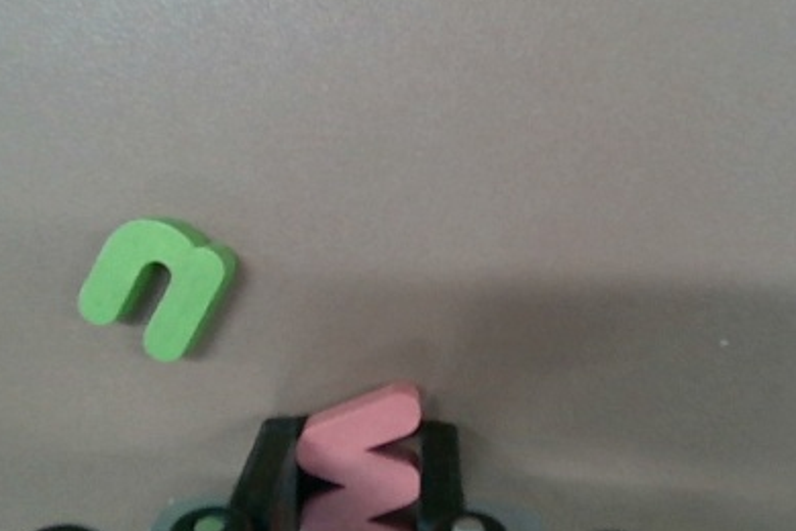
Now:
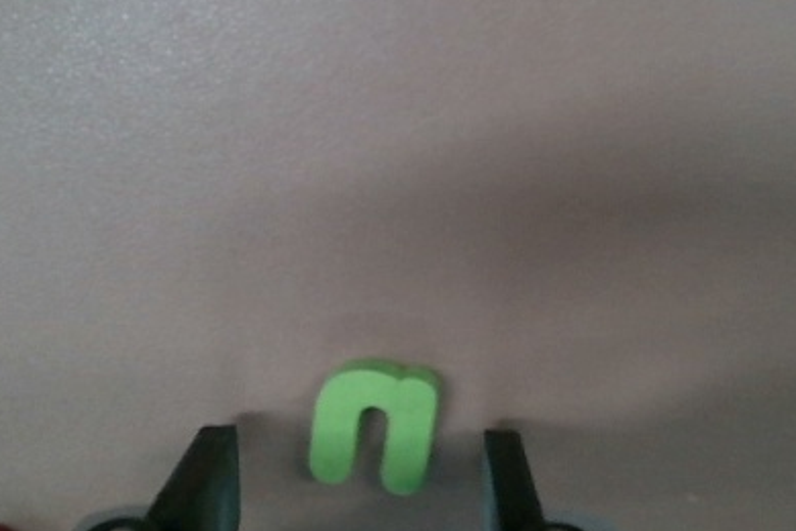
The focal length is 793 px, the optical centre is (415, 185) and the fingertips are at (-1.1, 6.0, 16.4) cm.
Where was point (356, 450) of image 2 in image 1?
[128, 299]
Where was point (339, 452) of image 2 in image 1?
[111, 295]
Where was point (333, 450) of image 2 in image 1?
[106, 292]
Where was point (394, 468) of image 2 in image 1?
[159, 329]
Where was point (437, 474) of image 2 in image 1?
[202, 355]
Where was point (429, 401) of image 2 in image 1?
[216, 276]
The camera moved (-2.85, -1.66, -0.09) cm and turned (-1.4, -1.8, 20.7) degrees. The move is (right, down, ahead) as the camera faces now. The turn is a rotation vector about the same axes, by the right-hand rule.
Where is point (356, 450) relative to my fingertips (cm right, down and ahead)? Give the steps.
In image 1: (128, 299)
Lens distortion: small
Without the rotation = (128, 299) rotated by (1.4, 1.8, -20.7) degrees = (211, 367)
Parallax in x = 211 - 356 = -145 px
Pixels from centre = 211 - 415 = -204 px
Depth = (focal length * move right - pixels from centre * move ahead) / parallax = (793 * (-2.85) - (-204) * (-0.09)) / (-145) = (-2260.05 - 18.36) / (-145) = -2278.41 / (-145) = 15.7 cm
Right of the camera = (x - centre x) * depth / focal length = (356 - 415) * 15.7 / 793 = -1.2 cm
Down from the camera = (y - centre y) * depth / focal length = (450 - 185) * 15.7 / 793 = 5.2 cm
Offset = (right, down, depth) - fingertips = (-1.2, 5.2, 15.7) - (-1.1, 6.0, 16.4) = (-0.1, -0.8, -0.7) cm
Would closing now pinch that exact spot? yes
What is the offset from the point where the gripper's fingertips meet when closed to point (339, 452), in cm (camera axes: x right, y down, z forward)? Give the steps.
In image 1: (111, 295)
Lens distortion: small
Without the rotation = (111, 295) rotated by (1.4, 1.8, -20.7) degrees = (194, 369)
Parallax in x = 194 - 339 = -145 px
Pixels from centre = 194 - 415 = -221 px
Depth = (focal length * move right - pixels from centre * move ahead) / parallax = (793 * (-2.85) - (-221) * (-0.09)) / (-145) = (-2260.05 - 19.89) / (-145) = -2279.94 / (-145) = 15.7 cm
Right of the camera = (x - centre x) * depth / focal length = (339 - 415) * 15.7 / 793 = -1.5 cm
Down from the camera = (y - centre y) * depth / focal length = (452 - 185) * 15.7 / 793 = 5.3 cm
Offset = (right, down, depth) - fingertips = (-1.5, 5.3, 15.7) - (-1.1, 6.0, 16.4) = (-0.4, -0.7, -0.7) cm
Would closing now pinch that exact spot? yes
